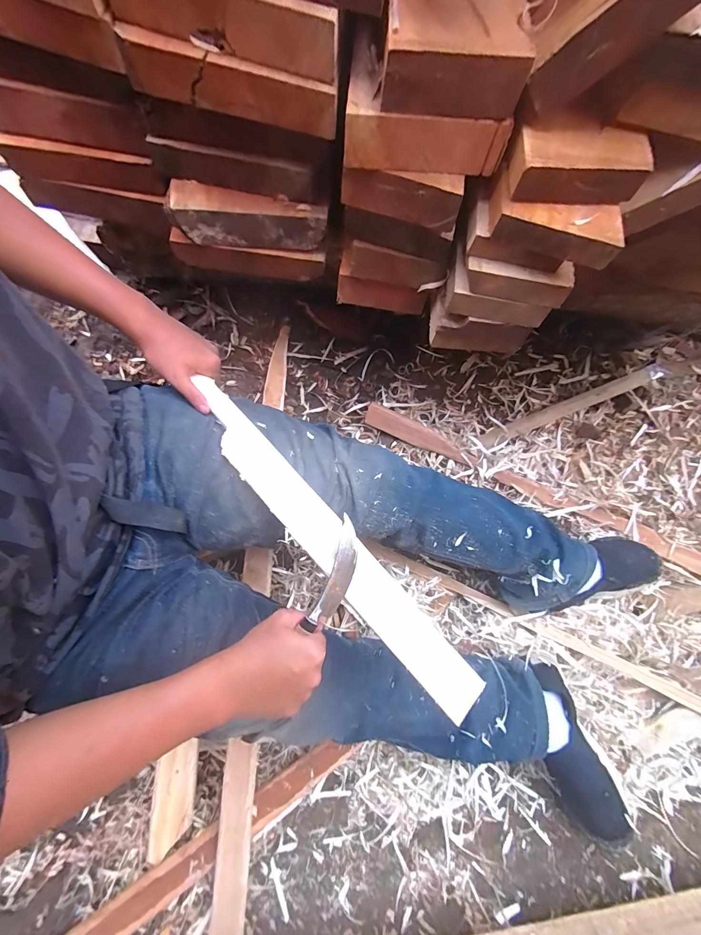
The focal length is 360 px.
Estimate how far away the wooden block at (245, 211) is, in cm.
46.1
